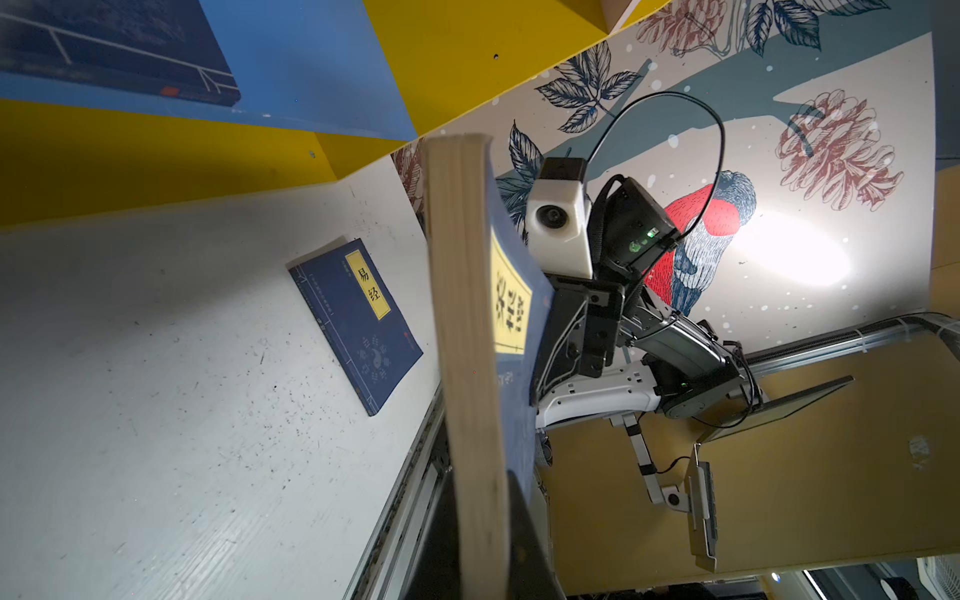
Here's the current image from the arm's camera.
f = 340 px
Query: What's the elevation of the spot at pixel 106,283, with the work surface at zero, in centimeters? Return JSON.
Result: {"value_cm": 0.0}
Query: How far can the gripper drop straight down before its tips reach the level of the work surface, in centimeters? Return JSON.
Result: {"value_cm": 22.5}
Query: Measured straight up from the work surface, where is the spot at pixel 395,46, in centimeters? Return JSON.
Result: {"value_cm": 16.3}
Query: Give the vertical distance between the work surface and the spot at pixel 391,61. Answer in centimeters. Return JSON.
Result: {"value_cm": 15.2}
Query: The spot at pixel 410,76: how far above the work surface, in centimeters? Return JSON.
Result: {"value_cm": 16.6}
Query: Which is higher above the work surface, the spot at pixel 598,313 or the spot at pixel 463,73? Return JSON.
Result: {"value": "spot at pixel 598,313"}
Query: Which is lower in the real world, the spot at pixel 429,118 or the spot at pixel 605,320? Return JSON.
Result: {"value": "spot at pixel 429,118"}
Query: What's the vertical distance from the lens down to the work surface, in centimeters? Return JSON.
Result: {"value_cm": 26.7}
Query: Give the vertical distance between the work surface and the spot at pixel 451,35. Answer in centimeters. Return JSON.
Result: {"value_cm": 23.2}
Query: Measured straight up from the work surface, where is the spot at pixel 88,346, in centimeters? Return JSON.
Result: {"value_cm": 0.0}
